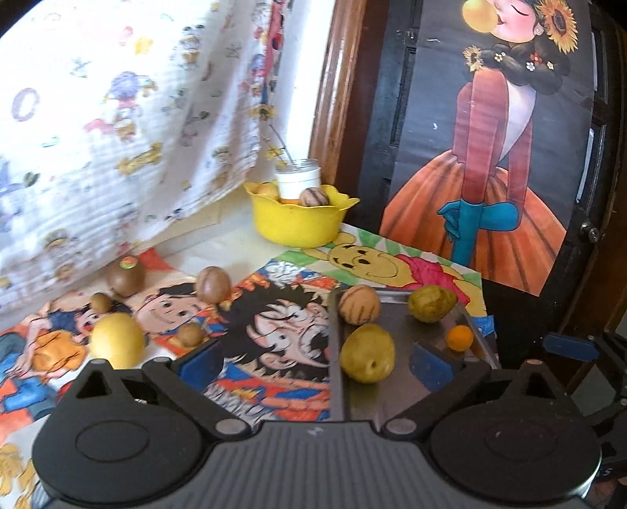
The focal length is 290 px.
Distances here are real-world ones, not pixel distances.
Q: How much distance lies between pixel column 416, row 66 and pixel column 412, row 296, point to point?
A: 69.7 cm
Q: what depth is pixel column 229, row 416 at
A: 6.4 cm
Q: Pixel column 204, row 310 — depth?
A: 33.6 cm
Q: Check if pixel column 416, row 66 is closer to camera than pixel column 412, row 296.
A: No
